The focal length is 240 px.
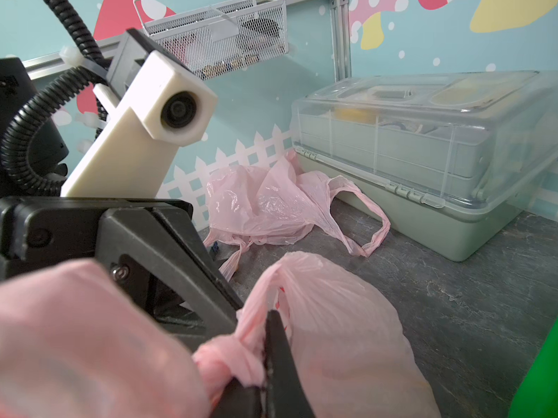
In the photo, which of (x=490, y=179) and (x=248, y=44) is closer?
(x=490, y=179)

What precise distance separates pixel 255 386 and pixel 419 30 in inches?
26.60

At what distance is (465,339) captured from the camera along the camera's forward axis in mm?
318

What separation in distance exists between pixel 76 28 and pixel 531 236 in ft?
1.98

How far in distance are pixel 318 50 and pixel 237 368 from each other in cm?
76.2

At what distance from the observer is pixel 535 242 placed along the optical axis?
0.40 m

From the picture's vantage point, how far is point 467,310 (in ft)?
1.13

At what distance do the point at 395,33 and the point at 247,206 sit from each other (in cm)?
50.7

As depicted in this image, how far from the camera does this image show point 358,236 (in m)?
0.48

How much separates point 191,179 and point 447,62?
0.63 m

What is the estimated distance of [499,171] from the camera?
31.9 centimetres

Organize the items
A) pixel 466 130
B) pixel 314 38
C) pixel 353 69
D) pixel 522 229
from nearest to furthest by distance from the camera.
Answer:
1. pixel 466 130
2. pixel 522 229
3. pixel 314 38
4. pixel 353 69

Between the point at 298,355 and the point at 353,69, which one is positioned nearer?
the point at 298,355

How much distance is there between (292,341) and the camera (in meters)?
0.11

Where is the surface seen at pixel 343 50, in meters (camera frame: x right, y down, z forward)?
(0.180, -0.421, 0.678)

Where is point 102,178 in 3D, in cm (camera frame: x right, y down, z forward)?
(-9.3, -1.5, 11.7)

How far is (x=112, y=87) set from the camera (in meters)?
0.11

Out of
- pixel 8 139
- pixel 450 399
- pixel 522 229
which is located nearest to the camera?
pixel 8 139

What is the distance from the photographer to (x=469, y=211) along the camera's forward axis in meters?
0.33

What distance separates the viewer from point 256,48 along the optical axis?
1.460 ft

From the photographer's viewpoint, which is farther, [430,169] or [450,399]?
[430,169]

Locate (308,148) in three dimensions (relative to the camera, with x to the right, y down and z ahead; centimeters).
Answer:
(7.0, -14.0, 58.5)

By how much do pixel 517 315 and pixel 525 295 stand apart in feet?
0.12
